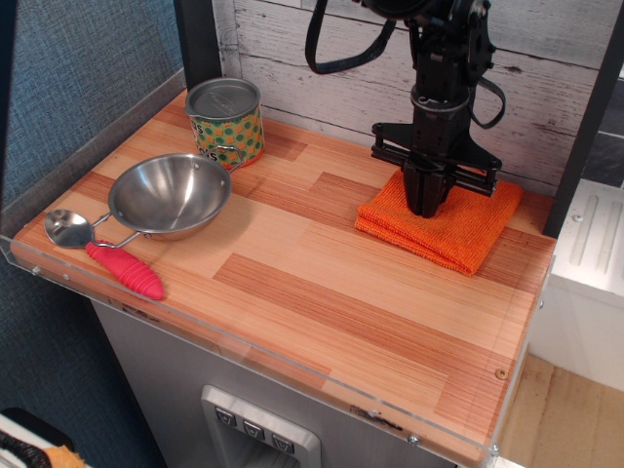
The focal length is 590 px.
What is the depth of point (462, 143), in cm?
44.6
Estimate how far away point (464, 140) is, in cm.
44.8
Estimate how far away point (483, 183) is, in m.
0.441
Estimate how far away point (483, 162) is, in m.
0.430
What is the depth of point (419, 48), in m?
0.403
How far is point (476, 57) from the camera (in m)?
0.380
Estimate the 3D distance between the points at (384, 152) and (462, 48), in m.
0.111
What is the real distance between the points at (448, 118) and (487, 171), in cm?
5.4
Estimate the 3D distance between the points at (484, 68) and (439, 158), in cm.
7.1
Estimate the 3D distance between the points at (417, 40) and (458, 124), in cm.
7.1
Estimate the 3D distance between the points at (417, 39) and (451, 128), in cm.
6.7
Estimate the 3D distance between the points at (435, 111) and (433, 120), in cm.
1.7
